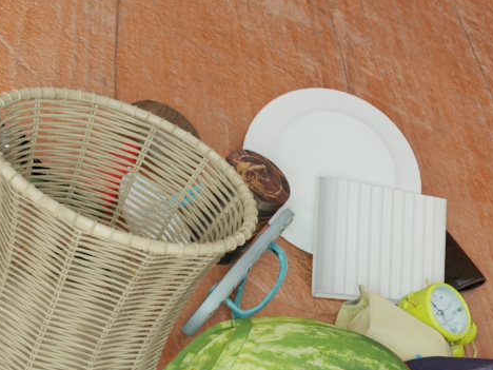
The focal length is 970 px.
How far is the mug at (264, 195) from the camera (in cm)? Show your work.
Edge pixels: (239, 149), (231, 264)
True size across the line of sight ≈ 12.9 cm
Size in the image = √((239 - 231)² + (264 - 149)²) = 115 px
Depth = focal length × true size / size in the image = 970 × 12.9 / 115 = 108.8 cm
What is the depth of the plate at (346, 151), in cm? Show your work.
Edge pixels: (283, 235), (416, 159)
True size across the line of sight ≈ 19.4 cm
Size in the image = √((416 - 283)² + (235 - 159)²) = 153 px
Depth = focal length × true size / size in the image = 970 × 19.4 / 153 = 123.0 cm
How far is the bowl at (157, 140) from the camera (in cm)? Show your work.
Edge pixels: (155, 100), (156, 172)
True size across the line of sight ≈ 8.4 cm
Size in the image = √((156 - 155)² + (172 - 100)²) = 72 px
Depth = focal length × true size / size in the image = 970 × 8.4 / 72 = 113.2 cm
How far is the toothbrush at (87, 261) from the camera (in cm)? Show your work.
Edge pixels: (29, 266), (161, 266)
True size across the line of sight ≈ 13.1 cm
Size in the image = 161 - 29 = 132 px
Depth = focal length × true size / size in the image = 970 × 13.1 / 132 = 96.3 cm
